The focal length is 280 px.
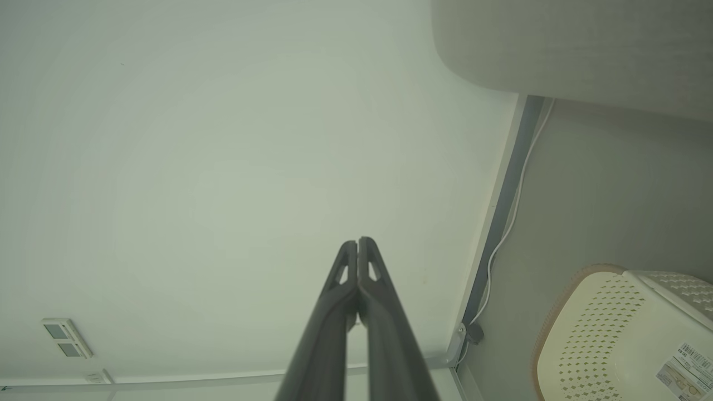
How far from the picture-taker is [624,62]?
0.152 metres

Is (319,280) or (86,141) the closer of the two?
(86,141)

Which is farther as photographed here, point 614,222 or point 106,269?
point 106,269

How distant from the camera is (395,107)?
1.985 ft

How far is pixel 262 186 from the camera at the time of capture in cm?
65.0

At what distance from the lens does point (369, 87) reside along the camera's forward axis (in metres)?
0.578

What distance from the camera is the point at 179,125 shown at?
559 mm

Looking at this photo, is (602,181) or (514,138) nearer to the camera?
(602,181)

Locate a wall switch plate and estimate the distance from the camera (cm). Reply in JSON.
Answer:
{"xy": [65, 337], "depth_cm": 77.4}

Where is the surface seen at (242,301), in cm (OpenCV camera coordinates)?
(-33.1, 23.0, 80.0)

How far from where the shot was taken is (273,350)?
0.914m

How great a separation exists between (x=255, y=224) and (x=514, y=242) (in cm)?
69.1

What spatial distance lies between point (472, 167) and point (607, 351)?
460 millimetres

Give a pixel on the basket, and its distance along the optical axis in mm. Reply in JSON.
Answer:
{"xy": [623, 333], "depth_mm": 431}

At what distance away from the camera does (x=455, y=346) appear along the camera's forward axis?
97.5 centimetres

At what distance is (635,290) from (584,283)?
9.5 cm

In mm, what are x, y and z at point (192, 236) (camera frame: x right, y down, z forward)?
(-406, 37, 681)

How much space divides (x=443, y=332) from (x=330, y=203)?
0.672m

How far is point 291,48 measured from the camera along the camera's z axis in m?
0.525
